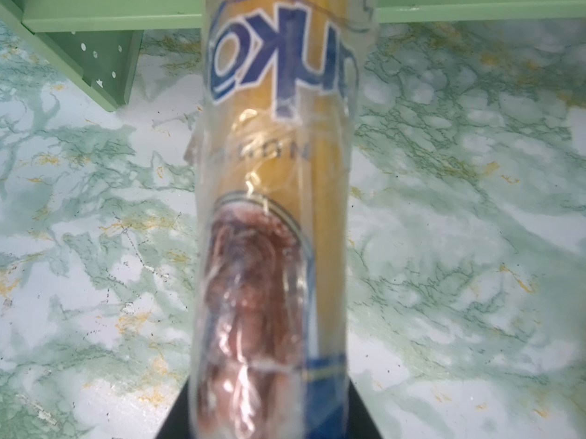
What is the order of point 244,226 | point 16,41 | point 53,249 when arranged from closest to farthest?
point 244,226, point 53,249, point 16,41

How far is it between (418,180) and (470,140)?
59mm

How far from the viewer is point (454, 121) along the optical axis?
0.298 m

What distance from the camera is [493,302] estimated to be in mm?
268

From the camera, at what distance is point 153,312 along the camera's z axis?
0.260 m

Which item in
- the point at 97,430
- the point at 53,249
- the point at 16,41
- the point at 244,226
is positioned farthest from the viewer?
the point at 16,41

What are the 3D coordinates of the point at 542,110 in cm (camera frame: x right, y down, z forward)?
(21.8, -9.2, 30.1)

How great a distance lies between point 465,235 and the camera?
10.95 inches

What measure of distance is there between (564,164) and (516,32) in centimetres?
12.8

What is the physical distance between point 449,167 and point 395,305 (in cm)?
12.1

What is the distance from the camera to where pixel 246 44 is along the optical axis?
64 millimetres

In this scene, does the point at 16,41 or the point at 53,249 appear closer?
the point at 53,249

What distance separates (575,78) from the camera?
307 mm

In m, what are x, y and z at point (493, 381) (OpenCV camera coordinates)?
(0.142, 0.108, 0.257)

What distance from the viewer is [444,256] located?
0.274 metres

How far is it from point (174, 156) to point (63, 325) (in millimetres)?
170

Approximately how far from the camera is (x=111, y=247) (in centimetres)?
27.0

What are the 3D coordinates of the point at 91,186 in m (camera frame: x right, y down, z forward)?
(-0.197, -0.030, 0.281)

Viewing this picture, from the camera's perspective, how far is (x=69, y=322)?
0.257 meters

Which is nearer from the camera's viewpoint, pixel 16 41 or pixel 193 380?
pixel 193 380

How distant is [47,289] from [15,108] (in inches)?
7.65

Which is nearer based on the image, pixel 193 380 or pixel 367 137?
pixel 193 380

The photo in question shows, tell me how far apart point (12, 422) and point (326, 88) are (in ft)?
1.141
